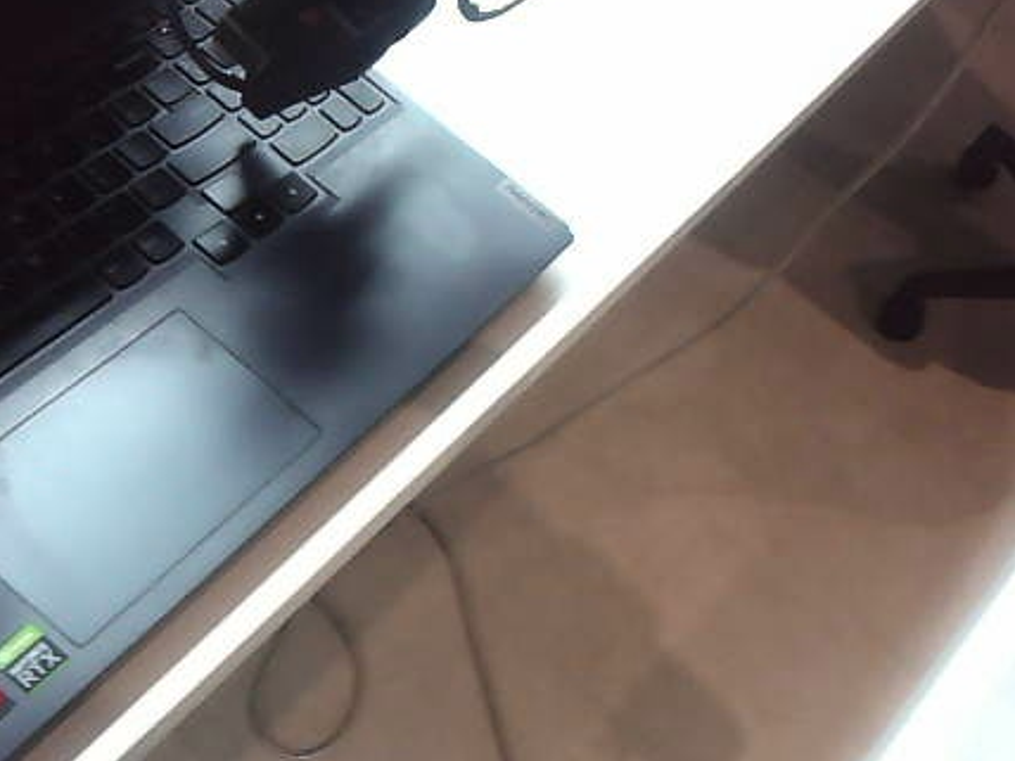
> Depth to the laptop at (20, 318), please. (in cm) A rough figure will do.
40
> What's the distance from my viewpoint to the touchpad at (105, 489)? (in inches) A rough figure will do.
15
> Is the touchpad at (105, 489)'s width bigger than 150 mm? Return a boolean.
false
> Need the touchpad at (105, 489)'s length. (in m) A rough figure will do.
0.12
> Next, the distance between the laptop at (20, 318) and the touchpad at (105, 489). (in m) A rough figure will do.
0.08
